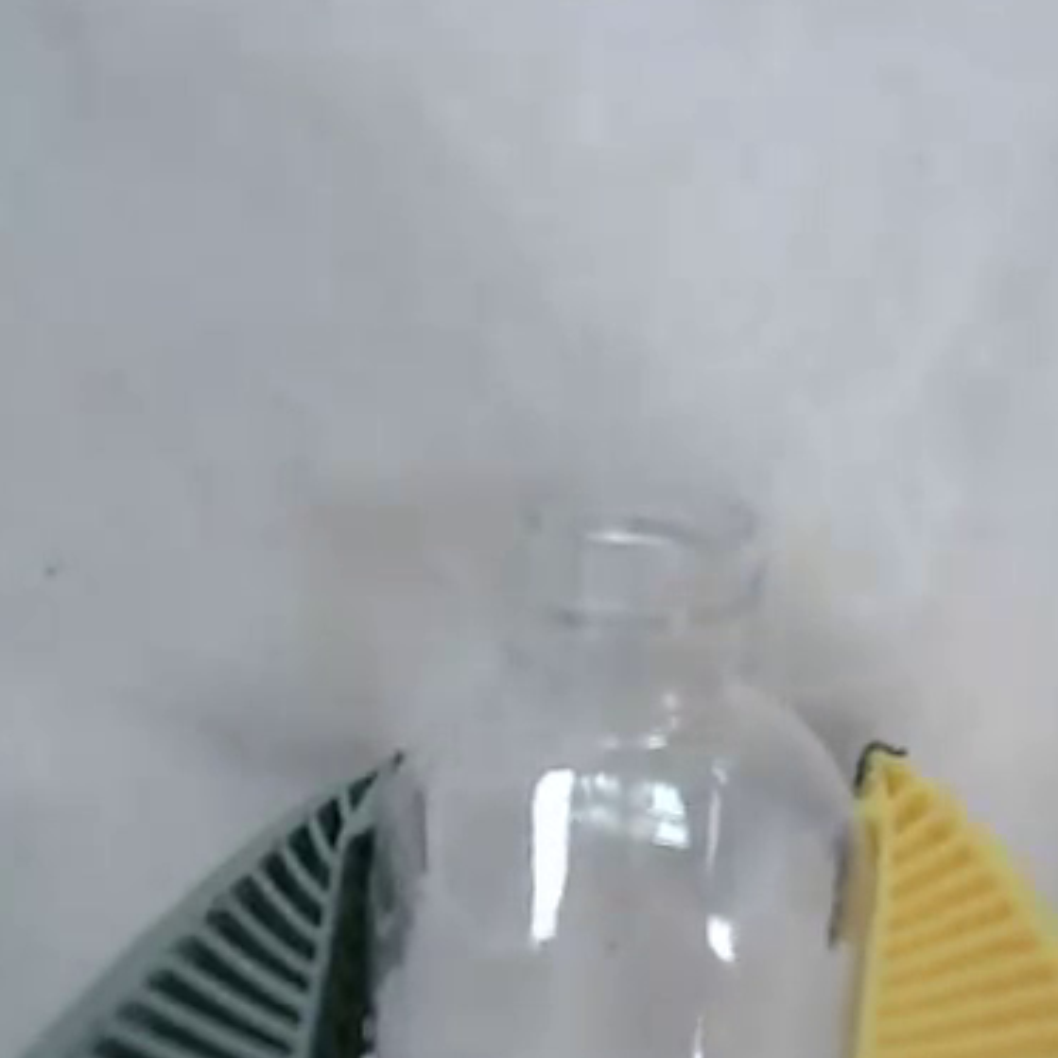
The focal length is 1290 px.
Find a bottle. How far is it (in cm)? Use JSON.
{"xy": [619, 962], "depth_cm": 12.9}
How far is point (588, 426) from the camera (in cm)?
11.7
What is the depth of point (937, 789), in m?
0.130
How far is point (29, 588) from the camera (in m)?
0.124
